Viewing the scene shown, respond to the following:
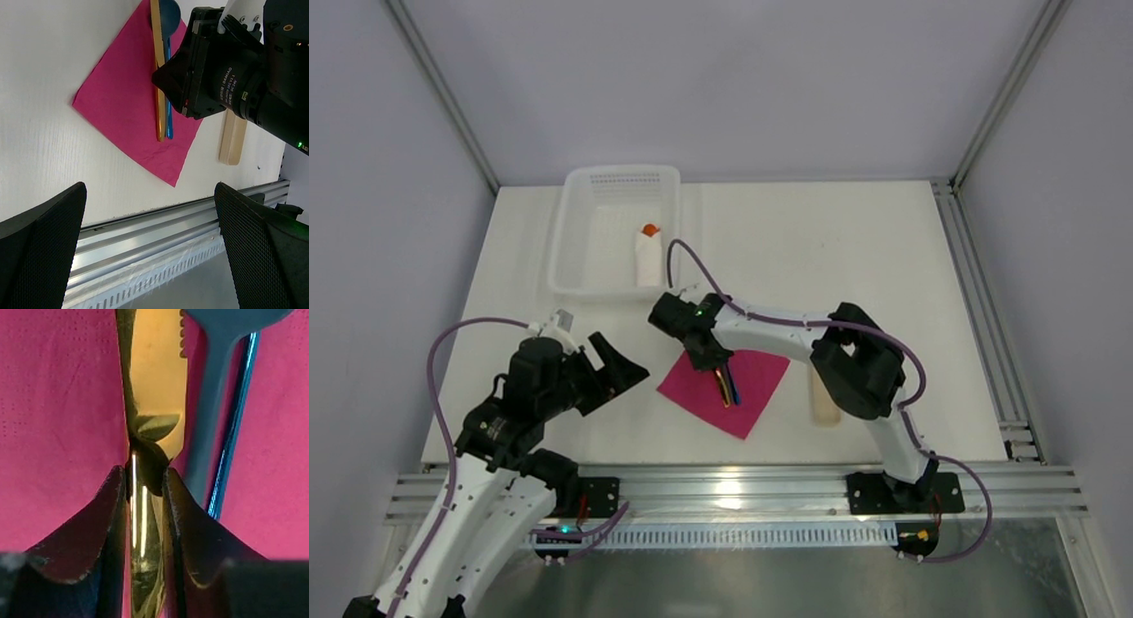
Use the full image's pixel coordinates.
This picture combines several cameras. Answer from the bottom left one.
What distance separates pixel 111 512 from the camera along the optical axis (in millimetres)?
106

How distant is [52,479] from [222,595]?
5.08 inches

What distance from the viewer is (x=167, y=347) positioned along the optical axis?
122 millimetres

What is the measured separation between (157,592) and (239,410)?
6.8 centimetres

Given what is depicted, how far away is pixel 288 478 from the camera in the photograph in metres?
0.174

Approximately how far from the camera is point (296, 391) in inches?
6.05

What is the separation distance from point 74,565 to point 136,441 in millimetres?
65

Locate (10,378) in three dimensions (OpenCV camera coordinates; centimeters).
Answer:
(-4.4, -2.7, 13.8)

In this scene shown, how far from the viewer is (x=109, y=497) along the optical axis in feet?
0.388

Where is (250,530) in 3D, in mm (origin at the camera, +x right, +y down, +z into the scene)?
(39, 27, 188)

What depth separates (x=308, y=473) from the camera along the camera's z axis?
174 millimetres

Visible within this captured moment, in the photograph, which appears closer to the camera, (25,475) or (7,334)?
(7,334)

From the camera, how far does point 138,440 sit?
0.446ft

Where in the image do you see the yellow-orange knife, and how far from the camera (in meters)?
(148, 322), 0.116 meters

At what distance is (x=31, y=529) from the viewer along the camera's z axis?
0.173 m

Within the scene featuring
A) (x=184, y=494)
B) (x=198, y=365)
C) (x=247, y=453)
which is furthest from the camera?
(x=247, y=453)

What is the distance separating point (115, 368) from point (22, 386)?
0.030 m
